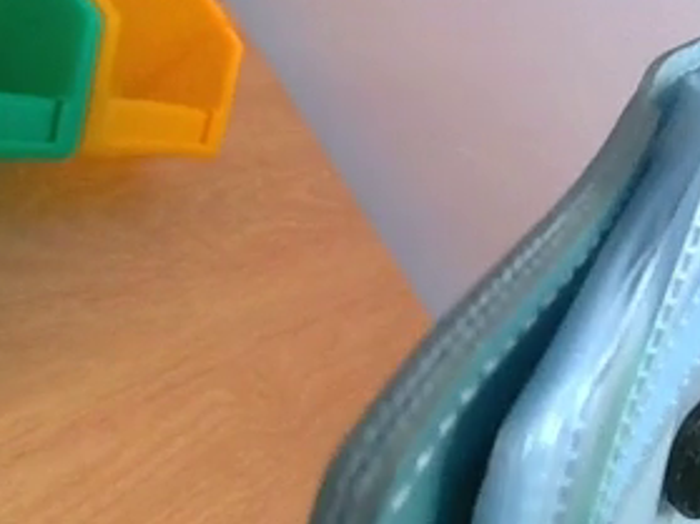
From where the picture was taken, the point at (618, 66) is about 0.706 meters away.
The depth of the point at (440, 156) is 0.765 meters.
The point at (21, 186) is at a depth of 0.469 meters.
